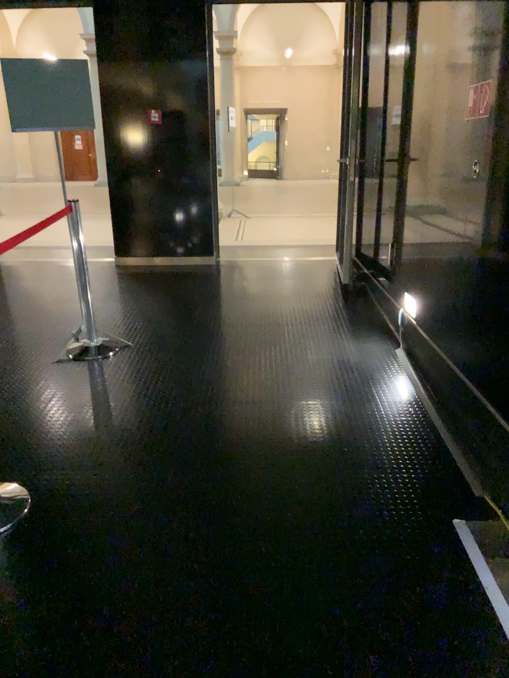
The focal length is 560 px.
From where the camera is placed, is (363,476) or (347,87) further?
(347,87)

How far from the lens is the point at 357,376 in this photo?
3.42 m

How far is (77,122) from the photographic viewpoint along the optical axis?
3.43 meters

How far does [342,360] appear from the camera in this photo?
3.66 metres

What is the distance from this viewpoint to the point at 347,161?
15.4 feet

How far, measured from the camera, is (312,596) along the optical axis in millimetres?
1860

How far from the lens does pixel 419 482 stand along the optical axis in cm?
243

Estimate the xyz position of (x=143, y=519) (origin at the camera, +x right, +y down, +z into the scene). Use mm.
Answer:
(-438, 747, 2246)

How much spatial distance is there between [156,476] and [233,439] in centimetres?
44

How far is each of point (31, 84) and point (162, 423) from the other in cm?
215

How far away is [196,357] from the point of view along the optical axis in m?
3.77

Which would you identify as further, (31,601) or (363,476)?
(363,476)

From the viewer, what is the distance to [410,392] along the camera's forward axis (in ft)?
10.6

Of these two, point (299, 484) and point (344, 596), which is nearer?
point (344, 596)

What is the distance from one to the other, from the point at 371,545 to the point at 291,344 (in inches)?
79.4

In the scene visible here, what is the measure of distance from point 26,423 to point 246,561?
5.04 feet

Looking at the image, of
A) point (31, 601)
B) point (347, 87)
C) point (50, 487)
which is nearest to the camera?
point (31, 601)

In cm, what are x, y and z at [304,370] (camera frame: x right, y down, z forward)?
(32, 25, 353)

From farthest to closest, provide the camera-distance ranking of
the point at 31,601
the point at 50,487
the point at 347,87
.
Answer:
the point at 347,87 > the point at 50,487 > the point at 31,601

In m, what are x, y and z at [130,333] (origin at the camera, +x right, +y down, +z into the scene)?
(-0.92, 0.02, 4.20)

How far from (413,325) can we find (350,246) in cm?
149

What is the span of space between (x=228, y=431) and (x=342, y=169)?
2814 mm

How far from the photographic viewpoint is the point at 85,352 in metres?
3.79
